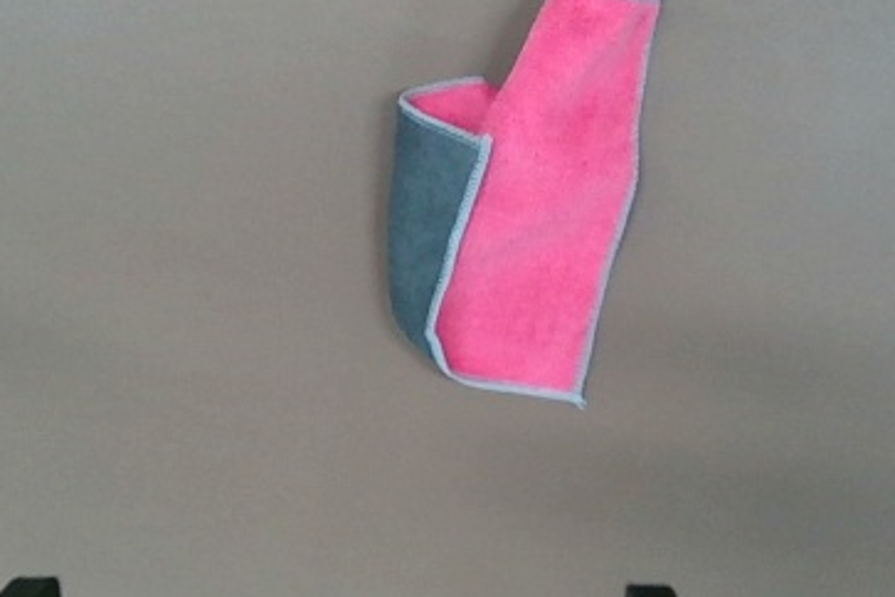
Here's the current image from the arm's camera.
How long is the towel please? 21.0cm.
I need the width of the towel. 13.2cm.
